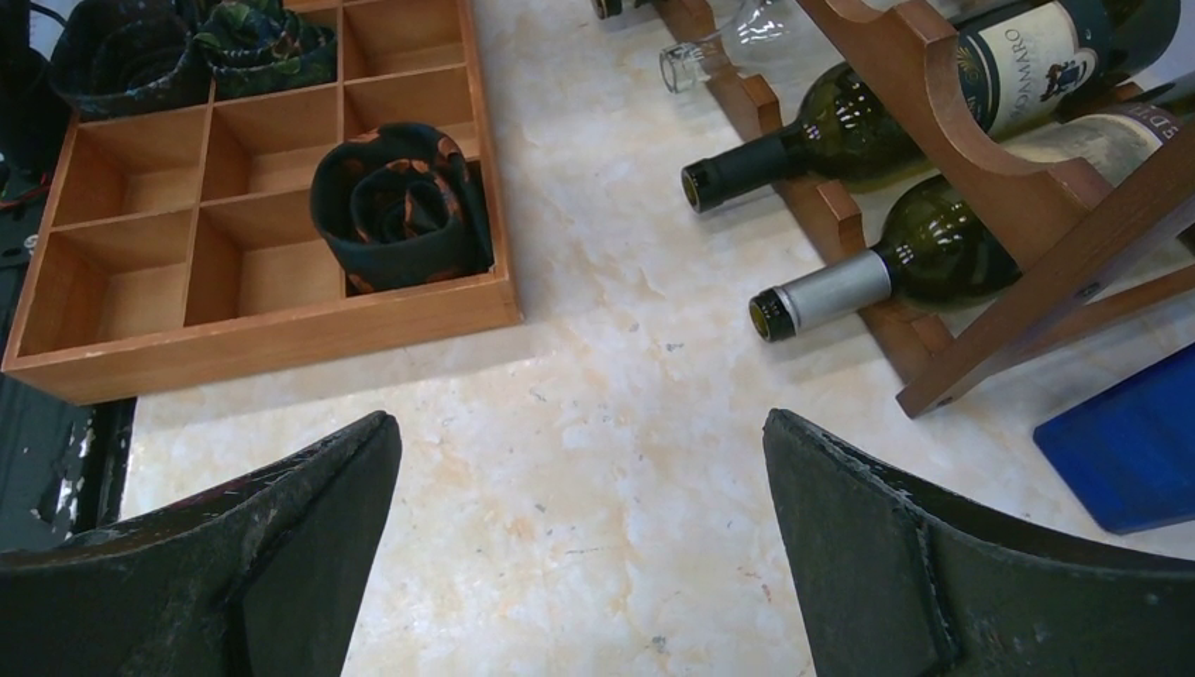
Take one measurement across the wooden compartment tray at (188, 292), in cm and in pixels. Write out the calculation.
Actual span ≈ 26.3 cm
Edges: (40, 230), (494, 149)
Span in the image = √((494 − 40)² + (230 − 149)²) = 461 px
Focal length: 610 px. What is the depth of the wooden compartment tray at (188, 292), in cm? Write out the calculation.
Distance = focal length × actual span / span in the image = 610 × 26.3 / 461 = 34.8 cm
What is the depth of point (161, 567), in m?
0.067
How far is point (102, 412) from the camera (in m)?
0.346
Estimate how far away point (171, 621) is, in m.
0.068
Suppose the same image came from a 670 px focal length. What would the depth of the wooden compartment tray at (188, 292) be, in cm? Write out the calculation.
Distance = focal length × actual span / span in the image = 670 × 26.3 / 461 = 38.2 cm
